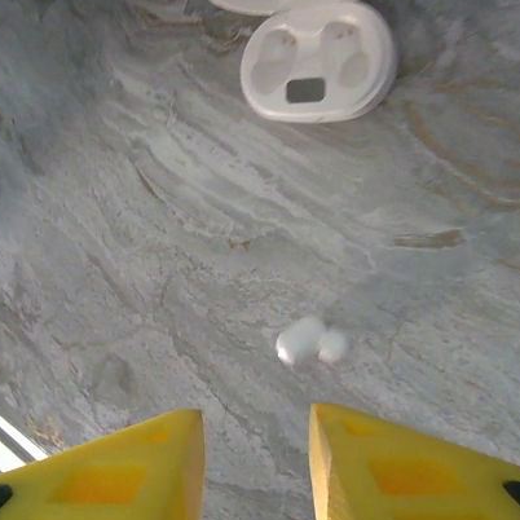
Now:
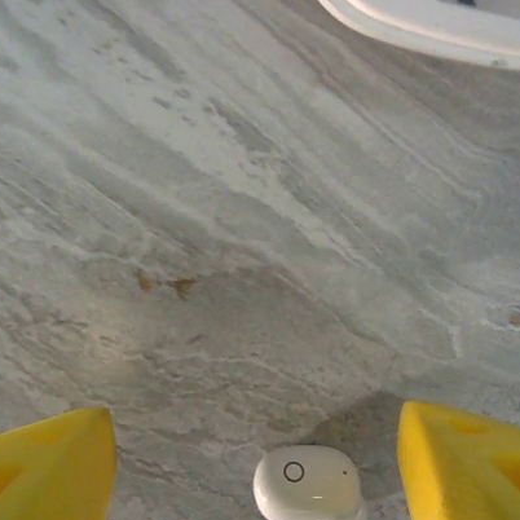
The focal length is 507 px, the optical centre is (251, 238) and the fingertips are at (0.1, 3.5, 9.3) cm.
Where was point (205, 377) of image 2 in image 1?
[259, 290]
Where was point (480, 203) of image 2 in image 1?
[363, 183]
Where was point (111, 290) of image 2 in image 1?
[220, 250]
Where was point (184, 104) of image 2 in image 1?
[239, 165]
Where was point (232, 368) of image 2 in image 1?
[270, 284]
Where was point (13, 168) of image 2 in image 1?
[185, 202]
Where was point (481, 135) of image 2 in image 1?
[355, 151]
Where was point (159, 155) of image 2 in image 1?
[232, 187]
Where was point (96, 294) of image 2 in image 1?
[214, 253]
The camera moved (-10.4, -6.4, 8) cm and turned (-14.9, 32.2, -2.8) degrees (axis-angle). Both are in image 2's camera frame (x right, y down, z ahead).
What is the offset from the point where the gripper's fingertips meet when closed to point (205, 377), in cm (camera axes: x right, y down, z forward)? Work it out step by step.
In image 1: (259, 290)
Lens distortion: small
Without the rotation = (259, 290) rotated by (14.9, -32.2, 2.8) degrees = (-60, 143)
Disparity in x = -60 - 205 = -265 px
Pixels from centre = -60 - 251 = -311 px
Depth = (focal length * move right - pixels from centre * move ahead) / disparity = (507 * (-10.4) - (-311) * 8) / (-265) = (-5272.8 - (-2488)) / (-265) = -2784.8 / (-265) = 10.5 cm
Right of the camera = (x - centre x) * depth / focal length = (205 - 251) * 10.5 / 507 = -1.0 cm
Down from the camera = (y - centre y) * depth / focal length = (377 - 238) * 10.5 / 507 = 2.9 cm
From the fingertips = (right, down, depth) - fingertips = (-1.0, 2.9, 10.5) - (0.1, 3.5, 9.3) = (-1.1, -0.6, 1.2) cm
Between the fingers? maybe
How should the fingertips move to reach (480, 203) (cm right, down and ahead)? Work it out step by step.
In image 1: (363, 183)
Lens distortion: small
Without the rotation = (363, 183) rotated by (14.9, -32.2, 2.8) degrees = (72, 33)
Disparity in x = 72 - 480 = -408 px
Pixels from centre = 72 - 251 = -179 px
Depth = (focal length * move right - pixels from centre * move ahead) / disparity = (507 * (-10.4) - (-179) * 8) / (-408) = (-5272.8 - (-1432)) / (-408) = -3840.8 / (-408) = 9.4 cm
Right of the camera = (x - centre x) * depth / focal length = (480 - 251) * 9.4 / 507 = 4.2 cm
Down from the camera = (y - centre y) * depth / focal length = (203 - 238) * 9.4 / 507 = -0.6 cm
From the fingertips = (right, down, depth) - fingertips = (4.2, -0.6, 9.4) - (0.1, 3.5, 9.3) = (4.1, -4.1, 0.1) cm
Between the fingers? no
